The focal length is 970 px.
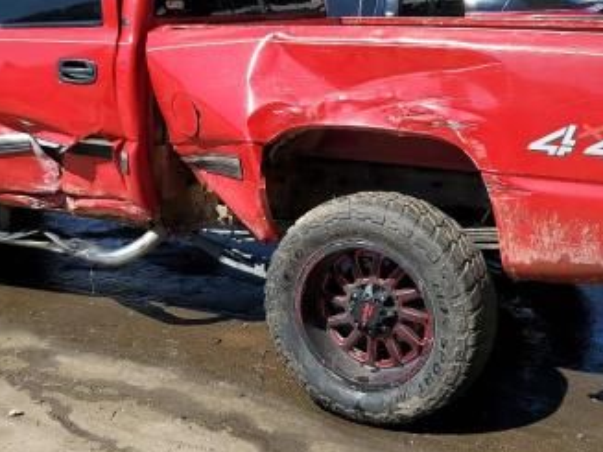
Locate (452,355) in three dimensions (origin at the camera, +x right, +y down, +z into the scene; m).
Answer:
(0.54, 0.46, 3.54)

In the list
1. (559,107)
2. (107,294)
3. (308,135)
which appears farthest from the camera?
(107,294)

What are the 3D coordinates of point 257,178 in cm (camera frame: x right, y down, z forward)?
(-18, -20, 393)

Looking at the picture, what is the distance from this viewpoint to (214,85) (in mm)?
3838

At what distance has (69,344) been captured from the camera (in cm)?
465

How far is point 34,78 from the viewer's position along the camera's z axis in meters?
4.32

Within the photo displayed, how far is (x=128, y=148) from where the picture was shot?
13.6 ft

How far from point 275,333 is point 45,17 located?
1.81 meters

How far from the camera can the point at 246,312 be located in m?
5.09

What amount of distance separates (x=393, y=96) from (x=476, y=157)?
37 centimetres

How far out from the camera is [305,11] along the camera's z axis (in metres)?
5.34

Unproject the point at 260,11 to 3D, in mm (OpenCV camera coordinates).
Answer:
(-210, -1105, 4956)

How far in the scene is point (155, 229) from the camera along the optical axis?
4387 mm

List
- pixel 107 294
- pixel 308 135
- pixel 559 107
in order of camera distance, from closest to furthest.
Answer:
pixel 559 107 → pixel 308 135 → pixel 107 294

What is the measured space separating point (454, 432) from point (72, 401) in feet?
5.10

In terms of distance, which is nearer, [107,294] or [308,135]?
[308,135]

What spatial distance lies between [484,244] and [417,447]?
80 centimetres

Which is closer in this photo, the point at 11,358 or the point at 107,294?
the point at 11,358

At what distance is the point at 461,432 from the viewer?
3755mm

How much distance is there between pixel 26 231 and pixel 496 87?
2682 millimetres

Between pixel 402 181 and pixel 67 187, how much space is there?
1.55 meters

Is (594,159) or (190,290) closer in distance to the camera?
(594,159)

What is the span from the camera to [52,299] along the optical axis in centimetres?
530
